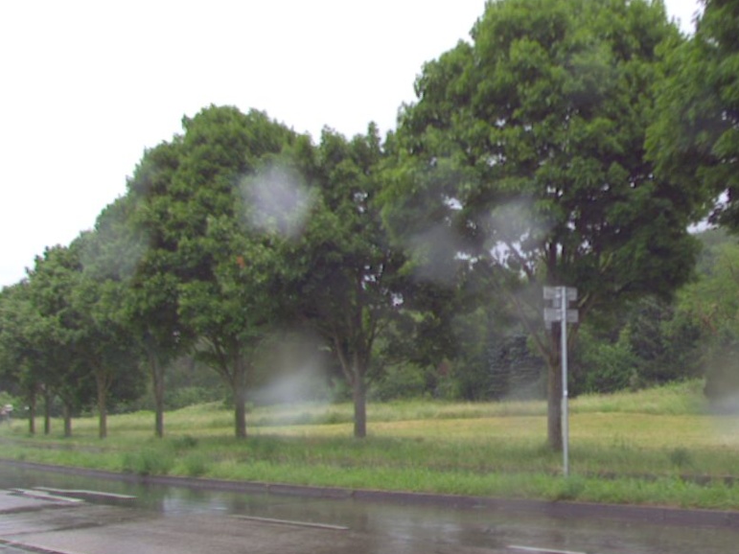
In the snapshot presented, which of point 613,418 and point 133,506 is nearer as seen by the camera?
point 133,506

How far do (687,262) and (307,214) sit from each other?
11.5 metres

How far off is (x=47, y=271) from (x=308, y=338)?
87.1ft

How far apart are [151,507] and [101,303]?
73.1 ft

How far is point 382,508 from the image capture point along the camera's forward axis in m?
16.9

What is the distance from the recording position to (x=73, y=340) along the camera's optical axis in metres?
51.7

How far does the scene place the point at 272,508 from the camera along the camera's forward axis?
20.3 m

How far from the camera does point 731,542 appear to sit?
11730 millimetres

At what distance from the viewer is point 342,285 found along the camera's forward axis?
1102 inches

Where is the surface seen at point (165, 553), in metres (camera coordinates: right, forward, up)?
(-2.28, 11.05, -3.04)

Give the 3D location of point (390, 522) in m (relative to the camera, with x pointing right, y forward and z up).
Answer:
(0.37, 17.18, -4.33)

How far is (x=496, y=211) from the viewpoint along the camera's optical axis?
64.2ft

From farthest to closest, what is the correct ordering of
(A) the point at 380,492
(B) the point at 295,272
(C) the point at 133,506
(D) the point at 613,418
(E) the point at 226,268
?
(D) the point at 613,418 > (E) the point at 226,268 > (B) the point at 295,272 > (C) the point at 133,506 > (A) the point at 380,492

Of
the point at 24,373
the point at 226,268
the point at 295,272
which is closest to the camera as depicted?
the point at 295,272

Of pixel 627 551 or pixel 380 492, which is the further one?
pixel 380 492

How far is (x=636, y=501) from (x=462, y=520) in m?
3.45

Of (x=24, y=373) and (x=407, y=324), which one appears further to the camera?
(x=24, y=373)

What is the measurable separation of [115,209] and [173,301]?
1246 centimetres

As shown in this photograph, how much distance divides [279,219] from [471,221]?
719 centimetres

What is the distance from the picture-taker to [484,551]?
15.2 meters

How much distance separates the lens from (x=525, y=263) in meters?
21.0

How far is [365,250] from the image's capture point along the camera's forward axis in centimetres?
2796

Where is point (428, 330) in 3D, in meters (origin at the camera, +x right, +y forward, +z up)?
(1.94, 31.10, -1.67)
